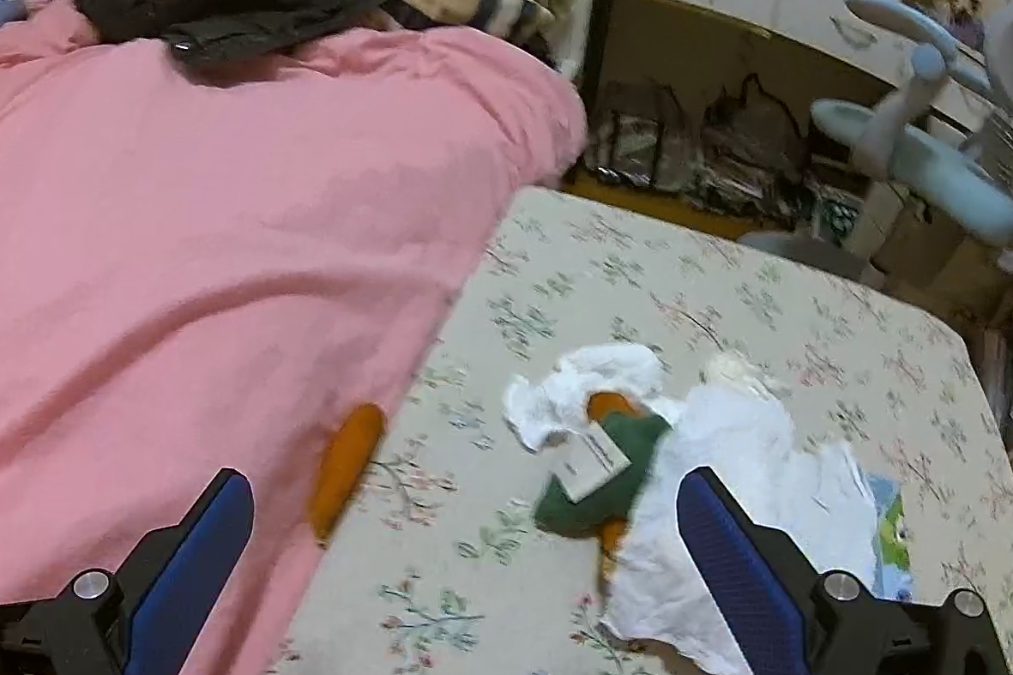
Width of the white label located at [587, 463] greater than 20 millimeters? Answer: Yes.
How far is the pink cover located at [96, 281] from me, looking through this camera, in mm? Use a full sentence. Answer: The distance between the camera and the pink cover located at [96, 281] comes out to 231 millimeters.
